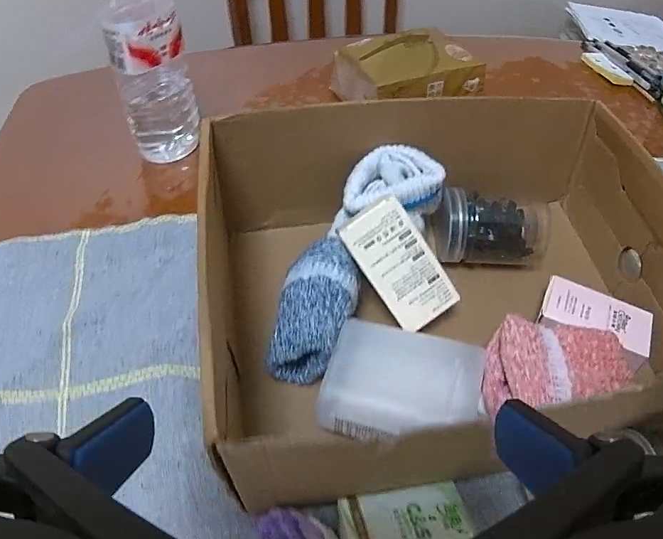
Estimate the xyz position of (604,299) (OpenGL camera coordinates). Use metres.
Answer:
(0.183, -0.020, -0.321)

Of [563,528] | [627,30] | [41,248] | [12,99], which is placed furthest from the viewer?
[12,99]

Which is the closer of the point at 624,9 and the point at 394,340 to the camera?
the point at 394,340

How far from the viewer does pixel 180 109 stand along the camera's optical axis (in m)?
0.426

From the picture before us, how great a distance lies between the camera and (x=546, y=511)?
0.068 m

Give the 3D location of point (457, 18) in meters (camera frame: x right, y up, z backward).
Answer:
(0.304, 0.606, -1.150)

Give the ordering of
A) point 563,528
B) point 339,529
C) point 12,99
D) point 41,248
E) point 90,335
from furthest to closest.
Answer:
point 12,99
point 41,248
point 90,335
point 339,529
point 563,528

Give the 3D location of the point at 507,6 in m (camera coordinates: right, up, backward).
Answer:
(0.431, 0.645, -1.136)

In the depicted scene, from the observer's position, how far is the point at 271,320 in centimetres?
34.1

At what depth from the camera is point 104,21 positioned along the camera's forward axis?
0.348 metres

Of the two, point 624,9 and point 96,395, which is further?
point 624,9

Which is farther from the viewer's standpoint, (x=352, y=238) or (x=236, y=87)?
(x=236, y=87)

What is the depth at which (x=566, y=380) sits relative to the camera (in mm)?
253

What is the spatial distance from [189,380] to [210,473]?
6.0 cm

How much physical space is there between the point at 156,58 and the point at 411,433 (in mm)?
341

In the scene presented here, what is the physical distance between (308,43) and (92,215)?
361mm

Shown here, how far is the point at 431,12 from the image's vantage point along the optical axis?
1.128 metres

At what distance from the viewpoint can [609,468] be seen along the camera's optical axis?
8.0cm

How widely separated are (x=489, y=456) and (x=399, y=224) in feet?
0.465

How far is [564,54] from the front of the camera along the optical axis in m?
0.639

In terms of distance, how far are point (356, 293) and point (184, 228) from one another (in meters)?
0.158

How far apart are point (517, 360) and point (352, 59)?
339 mm

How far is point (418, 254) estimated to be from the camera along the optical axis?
31.1cm
